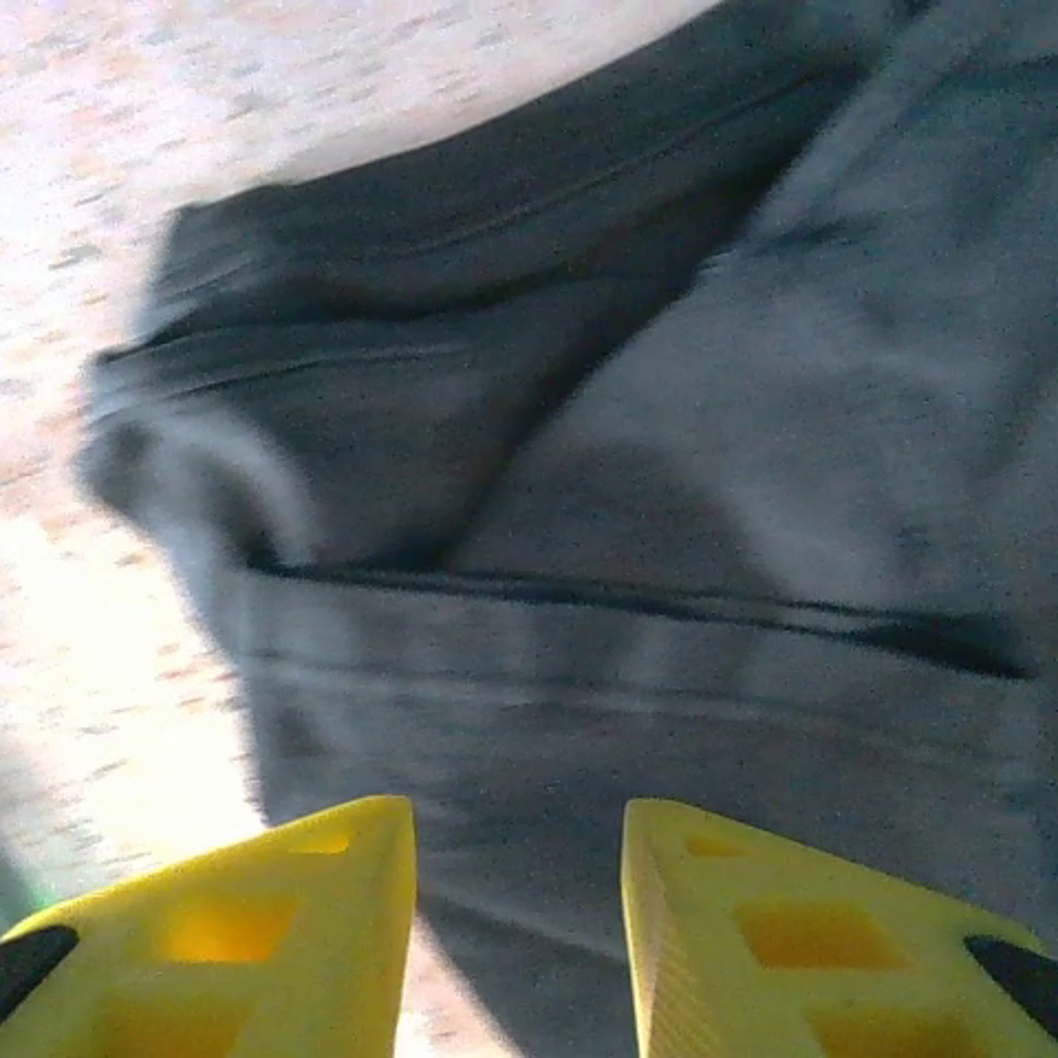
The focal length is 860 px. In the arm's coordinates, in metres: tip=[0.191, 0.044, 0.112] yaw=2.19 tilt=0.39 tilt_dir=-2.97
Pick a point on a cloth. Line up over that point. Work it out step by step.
Cloth: pixel (794, 441)
Spot straight below the gripper: (455, 663)
Gap right in the image ≈ 0.069 m
Gap up in the image ≈ 0.042 m
Image right, in the arm's axes = (cos(yaw), sin(yaw)) = (cos(2.19), sin(2.19)) = (-0.580, 0.814)
Image up, in the arm's axes = (-sin(yaw), cos(yaw)) = (-0.814, -0.580)
Move = gap right * image right + gap up * image up = 0.069 * (-0.580, 0.814) + 0.042 * (-0.814, -0.580) = (-0.074, 0.032) m
New position = tip + move = (0.191, 0.044) + (-0.074, 0.032) = (0.117, 0.076) m
Length of the move = sqrt((-0.074)^2 + 0.032^2) = 0.081 m
Lined up already (within 0.02 m)? 0.081 >= 0.02, so no
